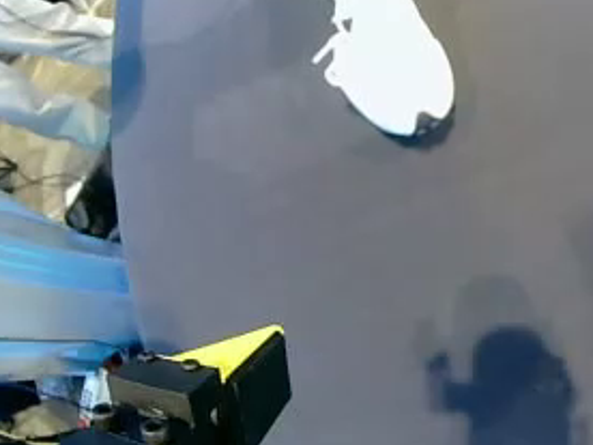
What distance is the shoe @ (377, 44) from the camera at? Give it in cm. Just the number.
39.2
For my depth test, please say which of the point at (243, 259) and the point at (385, 54) is the farther object.
point at (243, 259)
Is it the point at (123, 24) or the point at (368, 338) that's farther from the camera?
point at (123, 24)
I'd like the distance from the camera to the point at (76, 112). Give it in cm. Just the number.
147.8
